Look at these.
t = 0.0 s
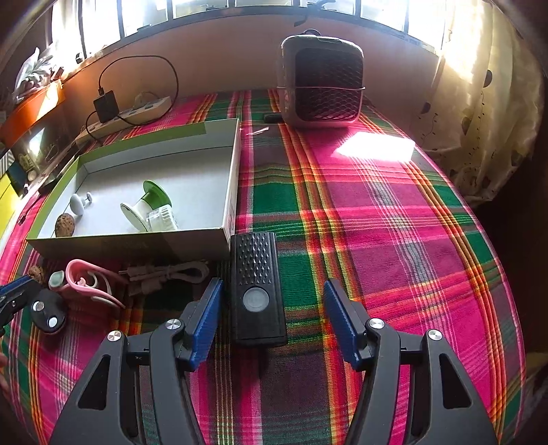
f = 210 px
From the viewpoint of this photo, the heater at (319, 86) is 20.5 cm away.
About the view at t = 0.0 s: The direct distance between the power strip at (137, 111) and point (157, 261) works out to 36.8 cm.
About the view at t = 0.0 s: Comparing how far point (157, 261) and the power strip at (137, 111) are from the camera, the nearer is point (157, 261).
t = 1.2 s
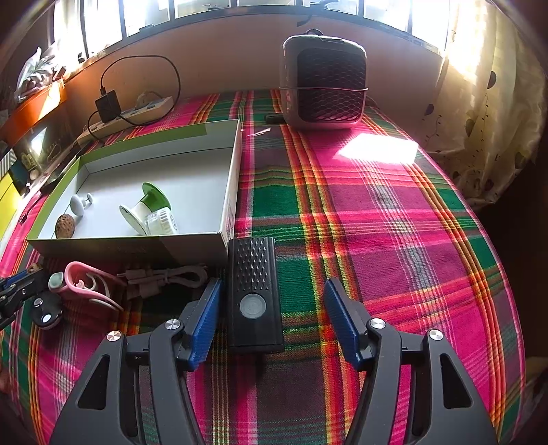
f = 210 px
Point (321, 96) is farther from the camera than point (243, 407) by 13.2 cm.
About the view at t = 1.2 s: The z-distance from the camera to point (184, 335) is 7.1 cm.
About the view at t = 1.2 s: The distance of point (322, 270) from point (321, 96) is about 20.5 cm.
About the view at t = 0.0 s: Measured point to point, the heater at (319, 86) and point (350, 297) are 23.0 cm apart.
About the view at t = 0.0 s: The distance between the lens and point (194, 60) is 33.6 cm.
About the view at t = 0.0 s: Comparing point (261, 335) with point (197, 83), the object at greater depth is point (197, 83).
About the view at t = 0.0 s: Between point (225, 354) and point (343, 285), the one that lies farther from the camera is point (343, 285).
